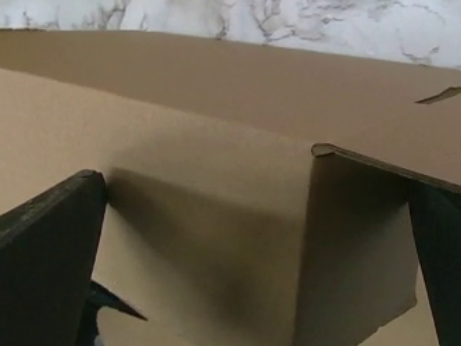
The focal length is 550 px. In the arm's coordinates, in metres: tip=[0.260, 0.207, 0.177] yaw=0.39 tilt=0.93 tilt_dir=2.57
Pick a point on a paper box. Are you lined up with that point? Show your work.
Paper box: at (256, 166)
Going straight down, the gripper lands at: (255, 179)
Error right in the image ≈ 0.018 m
Error up in the image ≈ 0.011 m
Image right, in the arm's axes = (cos(yaw), sin(yaw)) = (cos(0.39), sin(0.39)) = (0.925, 0.380)
Image up, in the arm's axes = (-sin(yaw), cos(yaw)) = (-0.380, 0.925)
Move = error right × image right + error up × image up = 0.018 × (0.925, 0.380) + 0.011 × (-0.380, 0.925) = (0.012, 0.017) m
Goal = tip + move = (0.260, 0.207) + (0.012, 0.017) = (0.272, 0.224) m
Distance to move = √(0.012² + 0.017²) = 0.021 m
Lined up (within 0.02 m)? 0.021 ≥ 0.02, so no
